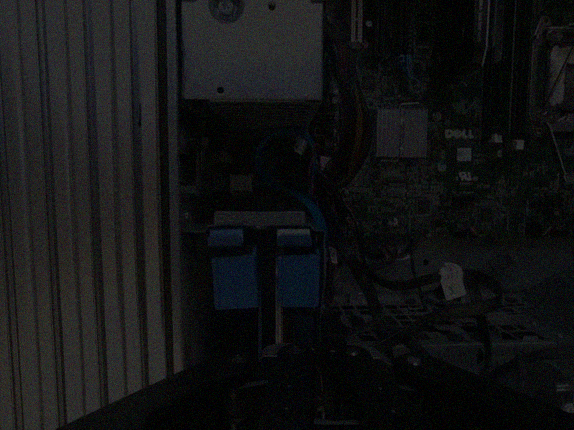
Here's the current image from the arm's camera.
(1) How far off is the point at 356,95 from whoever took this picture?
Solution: Depth: 22.2 cm.
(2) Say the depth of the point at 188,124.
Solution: 17.2 cm.
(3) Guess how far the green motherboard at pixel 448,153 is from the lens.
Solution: The depth is 30.8 cm.
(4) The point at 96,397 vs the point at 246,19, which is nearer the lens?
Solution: Pretty sure it's the point at 246,19.
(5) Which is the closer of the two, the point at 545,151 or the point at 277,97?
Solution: The point at 277,97 is in front.
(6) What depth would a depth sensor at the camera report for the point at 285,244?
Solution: Approximately 16.9 cm.
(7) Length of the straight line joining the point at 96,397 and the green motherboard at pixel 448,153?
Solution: My estimate is 39.8 cm.
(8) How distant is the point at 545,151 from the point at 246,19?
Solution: They're about 29.4 cm apart.
